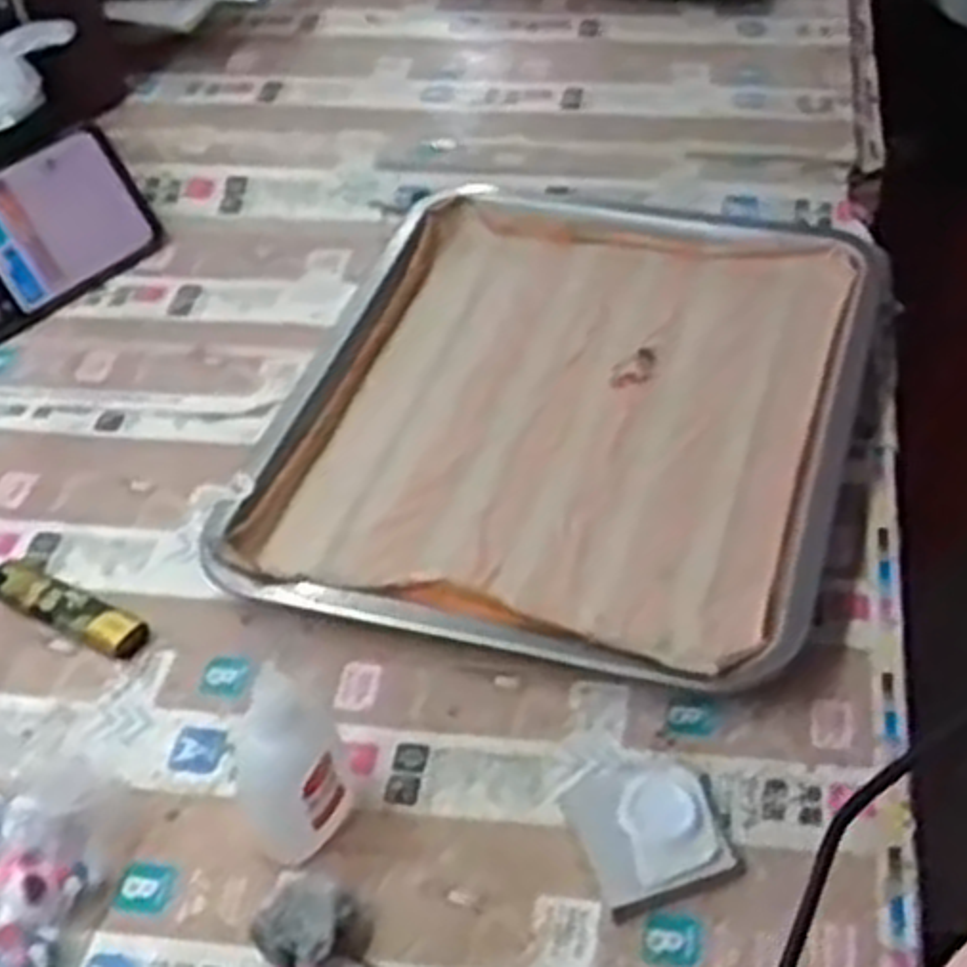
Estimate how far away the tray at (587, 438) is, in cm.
69.0
